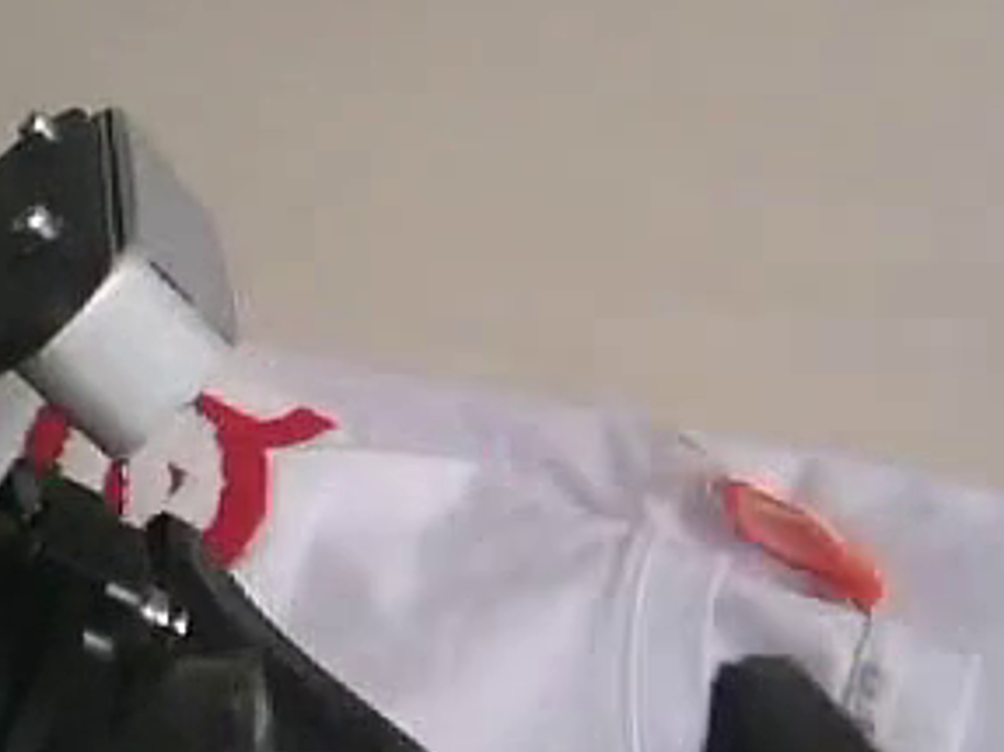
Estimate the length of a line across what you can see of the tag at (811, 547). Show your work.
Physical size: about 5.2 cm
Endpoints: (718, 488), (883, 593)
Apparent size = sqrt((883 - 718)^2 + (593 - 488)^2) = 196 px
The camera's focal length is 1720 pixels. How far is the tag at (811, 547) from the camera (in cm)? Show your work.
Distance from the camera = focal length * physical size / apparent size = 1720 * 5.2 / 196 = 45.6 cm
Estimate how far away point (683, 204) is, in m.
0.526
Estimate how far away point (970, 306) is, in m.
0.494
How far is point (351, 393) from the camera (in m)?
0.510
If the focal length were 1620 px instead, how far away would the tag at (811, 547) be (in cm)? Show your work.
Distance from the camera = focal length * physical size / apparent size = 1620 * 5.2 / 196 = 43.0 cm
